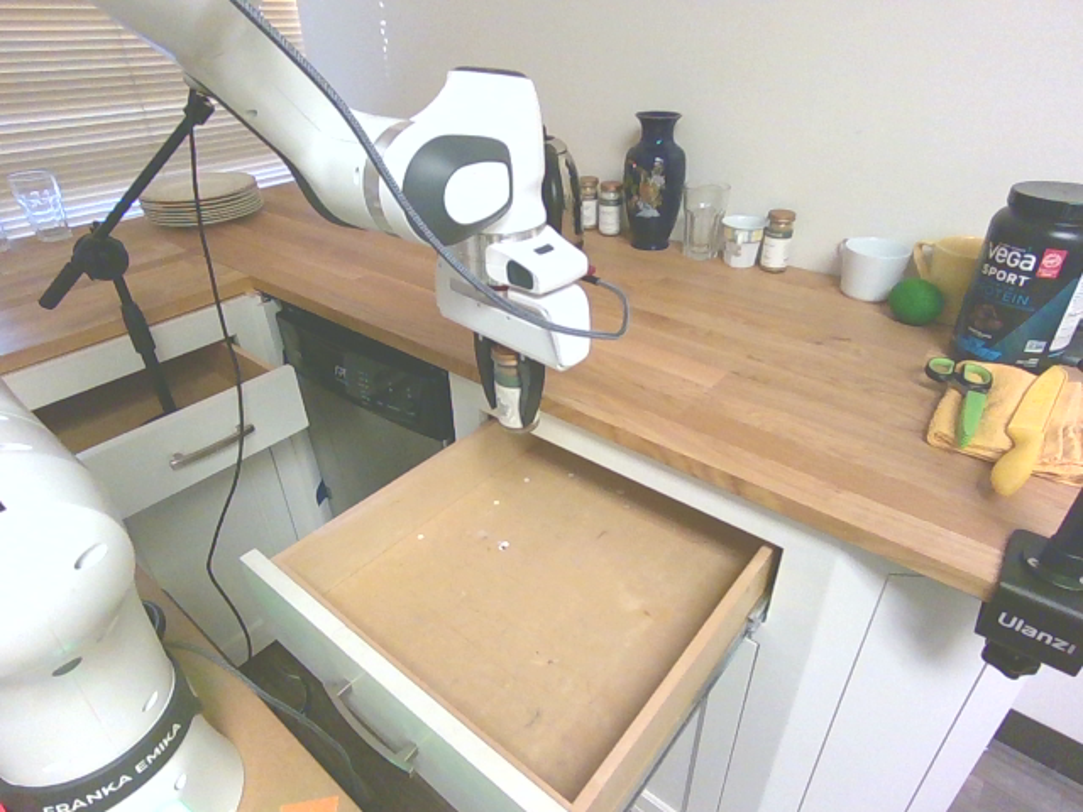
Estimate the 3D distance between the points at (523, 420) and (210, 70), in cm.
42.4
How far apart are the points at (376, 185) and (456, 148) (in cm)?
6.9
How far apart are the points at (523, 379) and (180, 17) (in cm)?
42.4
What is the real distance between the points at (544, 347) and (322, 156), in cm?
25.3
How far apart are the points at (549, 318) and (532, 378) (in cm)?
9.5
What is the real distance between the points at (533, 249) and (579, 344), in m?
0.097
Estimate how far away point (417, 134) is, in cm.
49.9
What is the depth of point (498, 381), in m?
0.738
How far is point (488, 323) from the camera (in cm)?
68.3
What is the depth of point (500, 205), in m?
0.541
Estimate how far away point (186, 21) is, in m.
0.348
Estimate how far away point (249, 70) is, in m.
0.466
